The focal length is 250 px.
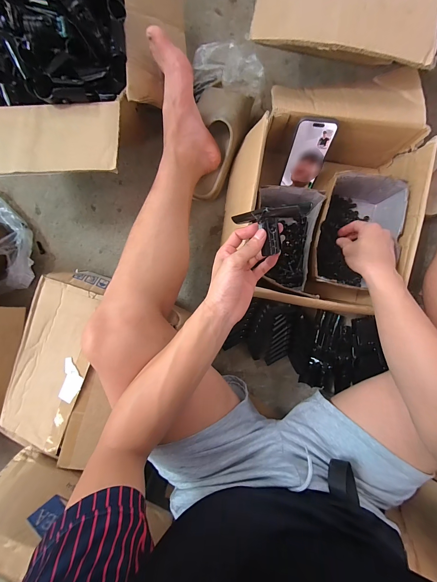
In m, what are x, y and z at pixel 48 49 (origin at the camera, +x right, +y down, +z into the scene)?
(-0.274, -0.391, 0.396)

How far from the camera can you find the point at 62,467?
443 millimetres

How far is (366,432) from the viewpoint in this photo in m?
0.424

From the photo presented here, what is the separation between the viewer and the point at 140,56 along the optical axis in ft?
1.437

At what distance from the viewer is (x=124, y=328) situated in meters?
0.356

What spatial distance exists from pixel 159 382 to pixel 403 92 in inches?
24.82

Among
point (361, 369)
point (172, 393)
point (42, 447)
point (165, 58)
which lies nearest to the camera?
point (172, 393)

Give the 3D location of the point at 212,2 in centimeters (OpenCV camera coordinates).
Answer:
(-1.4, -64.4, 54.7)

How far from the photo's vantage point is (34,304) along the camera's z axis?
1.495 ft

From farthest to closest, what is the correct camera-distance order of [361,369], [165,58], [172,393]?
[361,369] > [165,58] > [172,393]

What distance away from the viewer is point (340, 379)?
1.850ft

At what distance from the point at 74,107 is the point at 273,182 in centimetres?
38.8

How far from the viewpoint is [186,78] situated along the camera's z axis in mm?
417

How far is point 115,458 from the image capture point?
28.9cm

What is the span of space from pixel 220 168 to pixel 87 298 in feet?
1.225

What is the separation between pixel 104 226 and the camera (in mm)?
569

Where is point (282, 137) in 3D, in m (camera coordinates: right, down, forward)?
(0.121, -0.291, 0.466)

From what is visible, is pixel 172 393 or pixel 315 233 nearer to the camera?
pixel 172 393

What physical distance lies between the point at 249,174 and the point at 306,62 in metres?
0.341

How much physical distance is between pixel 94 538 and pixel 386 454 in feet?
1.416

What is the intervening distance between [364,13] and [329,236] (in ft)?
1.179

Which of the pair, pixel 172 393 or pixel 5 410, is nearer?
pixel 172 393

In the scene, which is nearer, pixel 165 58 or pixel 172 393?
pixel 172 393
